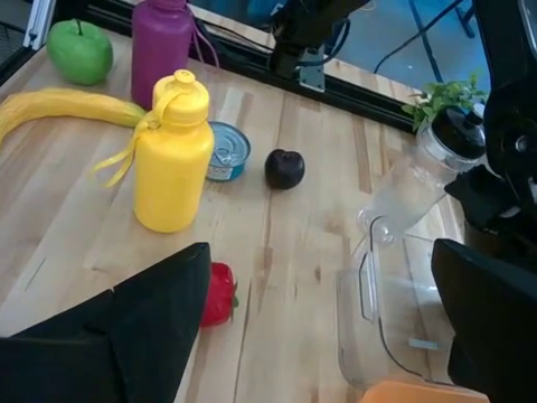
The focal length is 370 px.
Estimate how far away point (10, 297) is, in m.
0.330
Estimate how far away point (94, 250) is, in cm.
38.3
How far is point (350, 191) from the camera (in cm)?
57.6
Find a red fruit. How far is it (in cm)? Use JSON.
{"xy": [222, 301], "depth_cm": 34.2}
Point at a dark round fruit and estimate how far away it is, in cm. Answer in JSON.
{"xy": [283, 161], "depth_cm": 49.5}
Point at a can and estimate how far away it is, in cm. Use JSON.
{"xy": [232, 150], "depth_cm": 49.8}
